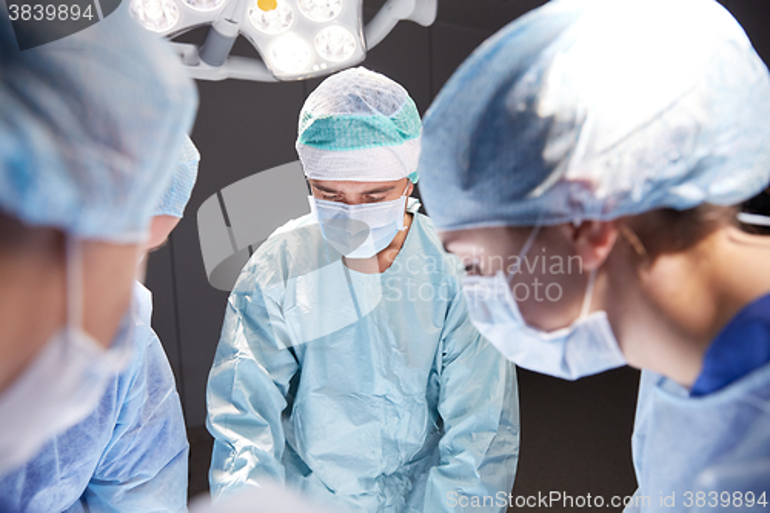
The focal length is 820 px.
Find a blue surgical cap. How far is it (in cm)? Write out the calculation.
Position in the image: (359, 130)
Edge pixels: (299, 125), (419, 134)
Apparent size = √((419 - 299)² + (134 - 125)²) = 120 px
Actual size ≈ 16.8 cm
Distance from the camera = focal length × actual size / apparent size = 820 × 16.8 / 120 = 114.8 cm
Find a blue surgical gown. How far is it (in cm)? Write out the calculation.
Position in the image: (359, 382)
Edge pixels: (227, 318), (516, 456)
Apparent size = √((516 - 227)² + (456 - 318)²) = 320 px
Actual size ≈ 47.1 cm
Distance from the camera = focal length × actual size / apparent size = 820 × 47.1 / 320 = 120.7 cm
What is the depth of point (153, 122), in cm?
69.2
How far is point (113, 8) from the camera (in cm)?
71.4
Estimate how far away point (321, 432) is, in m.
1.194
